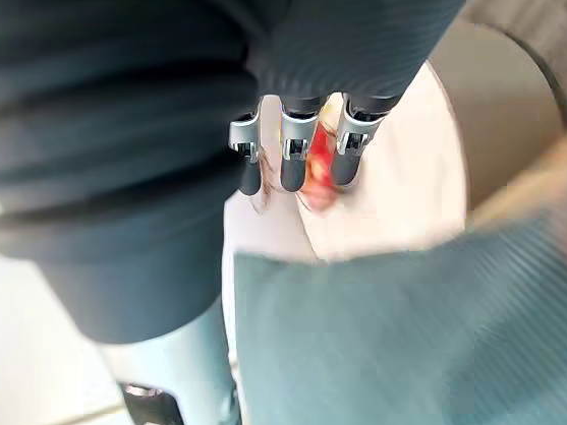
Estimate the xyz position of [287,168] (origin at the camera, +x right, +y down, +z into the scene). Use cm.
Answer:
(0.3, -2.8, 19.7)

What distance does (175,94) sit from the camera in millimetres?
49

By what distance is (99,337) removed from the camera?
0.217 feet

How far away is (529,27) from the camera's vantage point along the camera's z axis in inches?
22.31

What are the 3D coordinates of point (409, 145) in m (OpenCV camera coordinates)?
(0.208, -0.109, 0.515)

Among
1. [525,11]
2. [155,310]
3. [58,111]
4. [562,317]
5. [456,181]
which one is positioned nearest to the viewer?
[58,111]

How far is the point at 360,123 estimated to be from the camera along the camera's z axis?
15.6 centimetres

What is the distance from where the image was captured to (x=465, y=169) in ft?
1.56

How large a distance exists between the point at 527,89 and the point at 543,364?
60.3 cm

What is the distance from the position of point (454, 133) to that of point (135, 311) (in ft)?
1.71

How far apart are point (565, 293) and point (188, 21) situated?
0.15 meters

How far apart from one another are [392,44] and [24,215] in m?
0.09

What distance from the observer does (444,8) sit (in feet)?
0.22

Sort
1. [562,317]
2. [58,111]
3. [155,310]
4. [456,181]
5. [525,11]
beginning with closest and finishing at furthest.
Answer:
[58,111], [155,310], [562,317], [456,181], [525,11]

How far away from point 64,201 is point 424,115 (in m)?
0.52

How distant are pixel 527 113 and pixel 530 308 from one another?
553 millimetres

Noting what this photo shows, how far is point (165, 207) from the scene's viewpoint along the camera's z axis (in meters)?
0.06

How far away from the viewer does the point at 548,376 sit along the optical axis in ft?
0.37

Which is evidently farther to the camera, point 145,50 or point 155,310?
point 155,310

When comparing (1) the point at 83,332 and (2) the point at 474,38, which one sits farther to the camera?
(2) the point at 474,38

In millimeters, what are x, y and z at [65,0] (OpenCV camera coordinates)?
(-27, -26, 36)

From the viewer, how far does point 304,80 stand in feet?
0.26

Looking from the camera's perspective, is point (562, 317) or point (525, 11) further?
point (525, 11)
